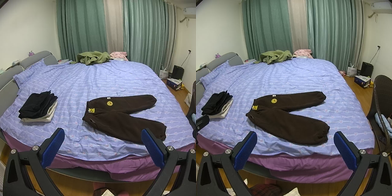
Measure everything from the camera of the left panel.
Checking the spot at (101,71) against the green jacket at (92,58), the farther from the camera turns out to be the green jacket at (92,58).
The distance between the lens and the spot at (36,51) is one hundred fifty-two centimetres.
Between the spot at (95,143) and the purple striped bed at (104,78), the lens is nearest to the spot at (95,143).
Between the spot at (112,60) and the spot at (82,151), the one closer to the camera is the spot at (82,151).
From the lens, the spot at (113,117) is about fifty-five centimetres away.
